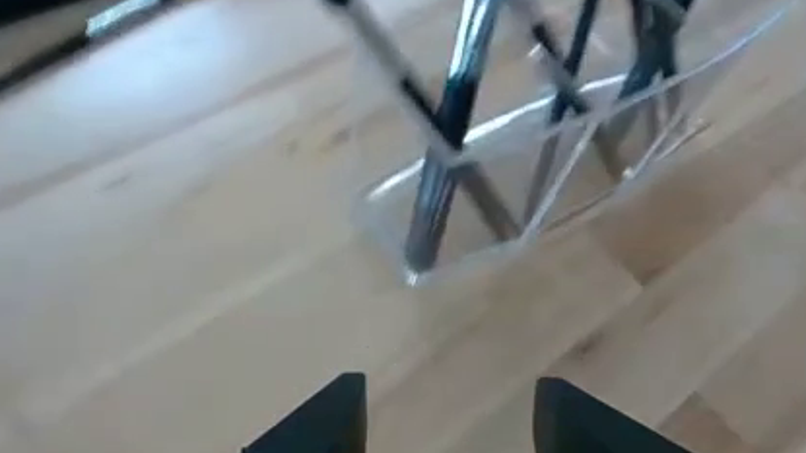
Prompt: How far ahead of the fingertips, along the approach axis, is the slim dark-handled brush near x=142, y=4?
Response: 24 cm

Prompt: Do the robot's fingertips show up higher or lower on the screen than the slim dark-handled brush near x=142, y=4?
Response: lower

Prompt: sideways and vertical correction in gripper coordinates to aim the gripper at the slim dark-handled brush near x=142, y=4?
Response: left: 14 cm; up: 9 cm

